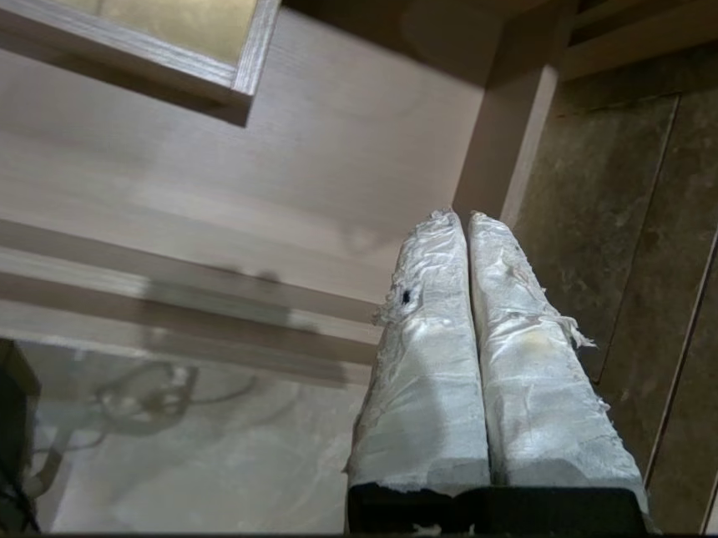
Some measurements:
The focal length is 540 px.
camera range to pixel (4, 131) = 0.45 m.
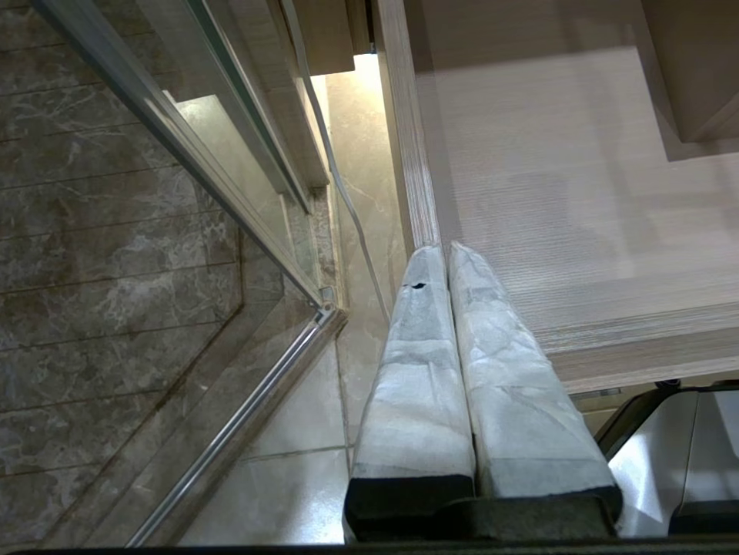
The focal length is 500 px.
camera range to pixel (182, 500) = 0.52 m.
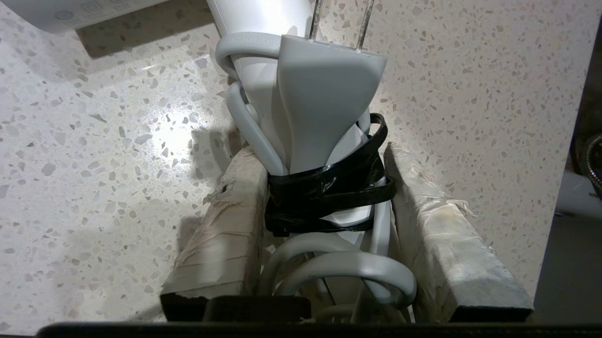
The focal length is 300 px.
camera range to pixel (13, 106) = 0.12 m.
